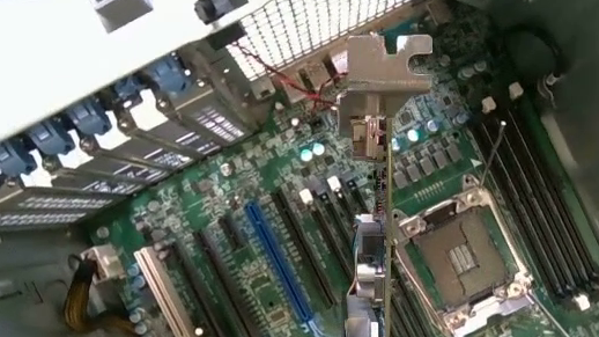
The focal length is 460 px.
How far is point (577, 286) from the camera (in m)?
0.312
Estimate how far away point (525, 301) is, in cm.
30.6
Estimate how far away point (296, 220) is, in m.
0.313
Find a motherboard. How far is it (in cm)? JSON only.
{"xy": [234, 249], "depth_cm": 31.4}
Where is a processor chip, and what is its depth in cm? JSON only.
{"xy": [465, 263], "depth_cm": 31.7}
